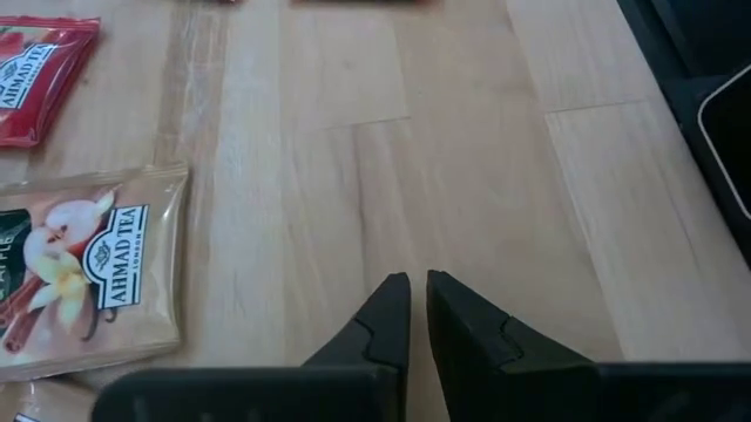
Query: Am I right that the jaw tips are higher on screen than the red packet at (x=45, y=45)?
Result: No.
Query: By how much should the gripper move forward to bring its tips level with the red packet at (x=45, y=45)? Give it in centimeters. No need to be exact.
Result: 7 centimeters ahead.
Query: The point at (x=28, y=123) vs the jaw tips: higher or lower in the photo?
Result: In the photo, the point at (x=28, y=123) appears higher than the jaw tips.
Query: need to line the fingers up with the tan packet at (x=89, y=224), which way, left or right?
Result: Left, I think.
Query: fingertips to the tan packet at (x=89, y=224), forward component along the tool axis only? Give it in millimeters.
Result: The tan packet at (x=89, y=224): 16 millimeters.
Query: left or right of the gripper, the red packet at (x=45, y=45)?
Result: It's left for the red packet at (x=45, y=45).
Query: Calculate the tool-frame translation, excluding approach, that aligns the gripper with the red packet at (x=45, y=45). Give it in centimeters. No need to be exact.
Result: Go 15 centimeters left and 7 centimeters up.
